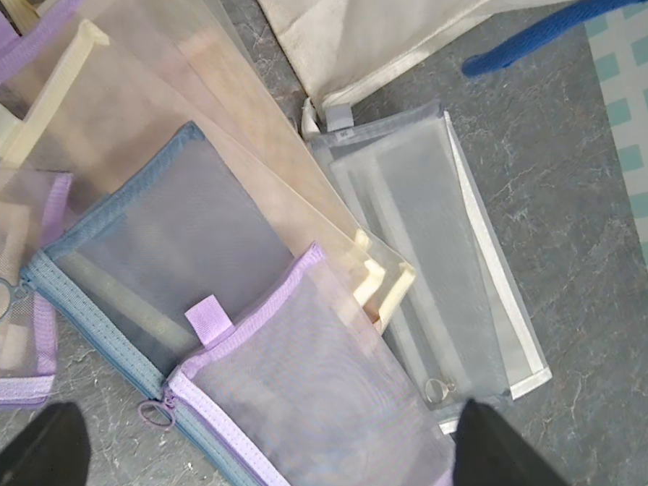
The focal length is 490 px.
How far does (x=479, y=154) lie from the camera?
51.6 centimetres

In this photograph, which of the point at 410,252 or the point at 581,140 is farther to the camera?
the point at 581,140

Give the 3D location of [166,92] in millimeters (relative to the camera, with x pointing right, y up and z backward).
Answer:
(-92, 82, -269)

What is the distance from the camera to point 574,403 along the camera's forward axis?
1.764 ft

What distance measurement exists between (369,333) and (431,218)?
116 millimetres

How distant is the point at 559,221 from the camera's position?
0.574m

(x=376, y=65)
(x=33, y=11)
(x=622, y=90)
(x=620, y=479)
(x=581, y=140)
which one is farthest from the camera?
(x=622, y=90)

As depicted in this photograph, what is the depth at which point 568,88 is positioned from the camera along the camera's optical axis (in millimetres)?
629

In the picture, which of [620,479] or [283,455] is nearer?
[283,455]

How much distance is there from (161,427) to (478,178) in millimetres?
372

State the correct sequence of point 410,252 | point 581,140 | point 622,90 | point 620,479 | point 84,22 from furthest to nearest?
point 622,90 → point 581,140 → point 620,479 → point 410,252 → point 84,22

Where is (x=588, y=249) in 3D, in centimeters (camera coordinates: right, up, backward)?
(29.4, -0.6, -59.6)

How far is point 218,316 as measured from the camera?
27.5cm

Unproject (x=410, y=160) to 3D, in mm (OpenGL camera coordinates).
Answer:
(64, 61, -388)

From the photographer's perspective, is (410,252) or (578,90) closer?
(410,252)

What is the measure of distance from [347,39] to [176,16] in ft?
0.473

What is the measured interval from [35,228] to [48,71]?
8.4 cm

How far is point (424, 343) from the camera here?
39.9 cm

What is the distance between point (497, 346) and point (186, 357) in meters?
0.243

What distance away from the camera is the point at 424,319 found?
39.9cm

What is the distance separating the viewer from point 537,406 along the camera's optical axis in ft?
1.654

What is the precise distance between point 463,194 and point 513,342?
11.7 centimetres

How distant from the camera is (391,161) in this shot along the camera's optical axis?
388 millimetres
